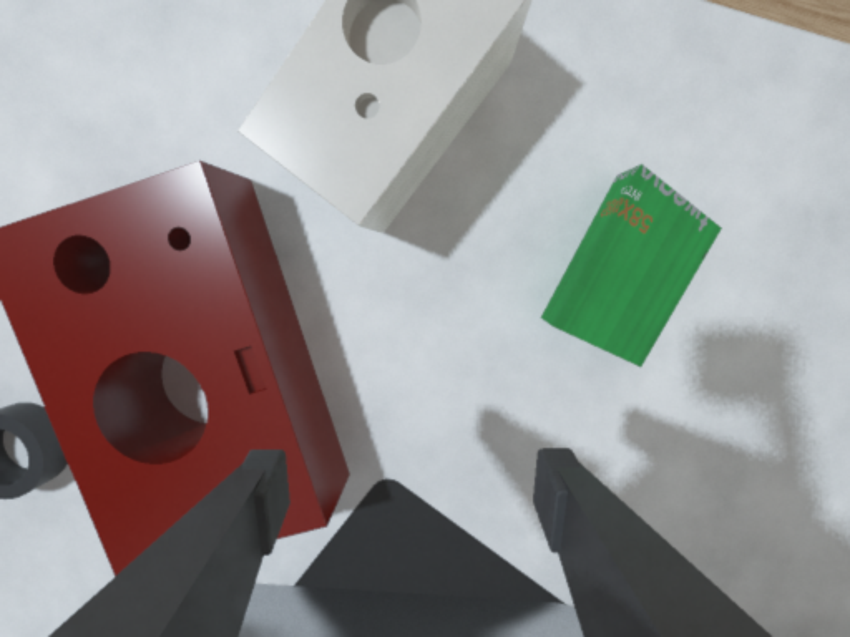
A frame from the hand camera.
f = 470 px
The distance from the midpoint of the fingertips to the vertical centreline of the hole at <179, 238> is 12.1 cm.
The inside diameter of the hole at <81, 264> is 2.5 cm.
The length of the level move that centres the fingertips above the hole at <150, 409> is 12.2 cm.
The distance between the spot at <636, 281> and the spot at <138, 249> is 22.4 cm.
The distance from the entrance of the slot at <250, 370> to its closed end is 0.4 cm.
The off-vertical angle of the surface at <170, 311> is 90°.
